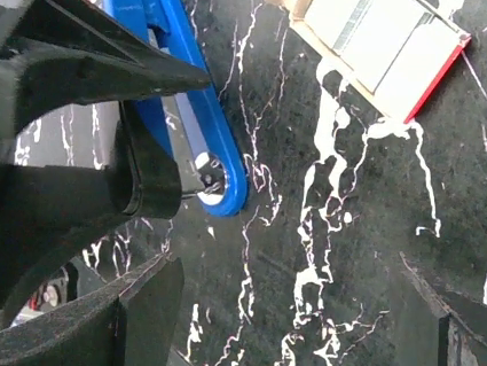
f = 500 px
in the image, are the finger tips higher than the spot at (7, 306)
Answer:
Yes
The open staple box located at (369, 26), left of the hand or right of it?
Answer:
Right
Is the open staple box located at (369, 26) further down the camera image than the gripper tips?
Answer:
No
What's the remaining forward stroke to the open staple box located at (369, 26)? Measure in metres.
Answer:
0.087 metres
